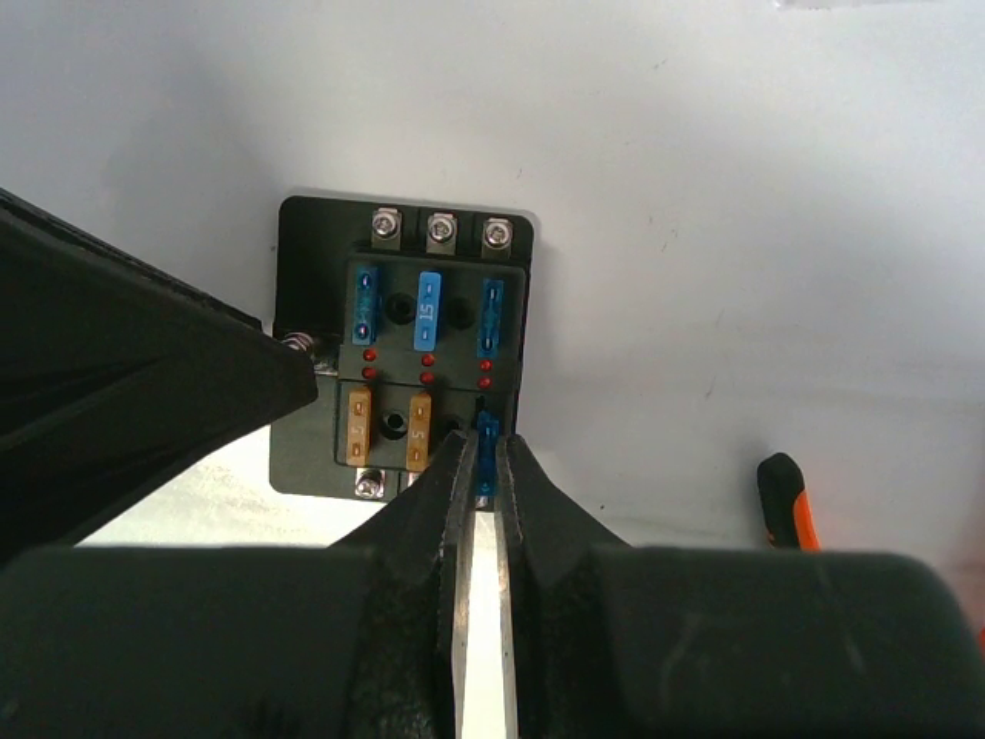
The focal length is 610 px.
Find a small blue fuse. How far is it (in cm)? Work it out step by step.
Position in the image: (367, 276)
Edges: (363, 345), (367, 267)
Span in the image = sqrt((367 - 363)**2 + (345 - 267)**2) = 78 px
True span ~ 2.0 cm
Distance = focal length * true span / span in the image = 610 * 2.0 / 78 = 15.6 cm
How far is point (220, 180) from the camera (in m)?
0.167
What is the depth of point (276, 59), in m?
0.163
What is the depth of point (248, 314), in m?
0.167
